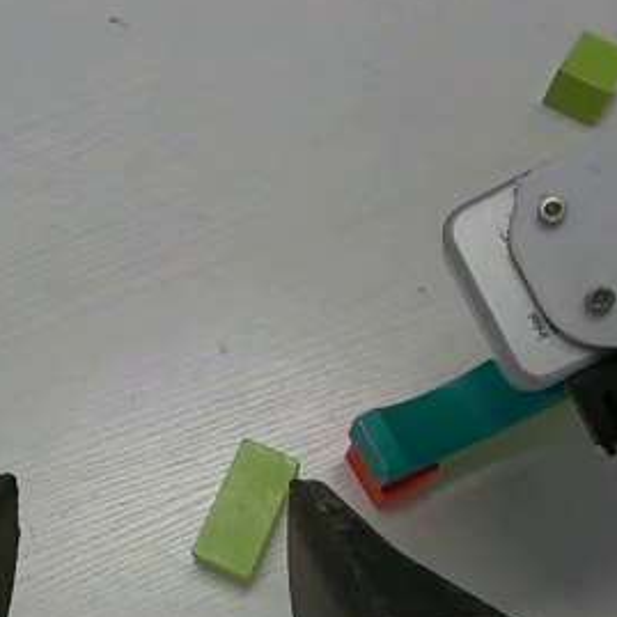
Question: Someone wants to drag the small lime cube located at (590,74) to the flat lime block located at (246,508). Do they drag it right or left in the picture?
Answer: left

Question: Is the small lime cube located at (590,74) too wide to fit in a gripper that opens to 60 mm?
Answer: no

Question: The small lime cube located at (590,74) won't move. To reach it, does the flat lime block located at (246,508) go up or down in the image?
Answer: up

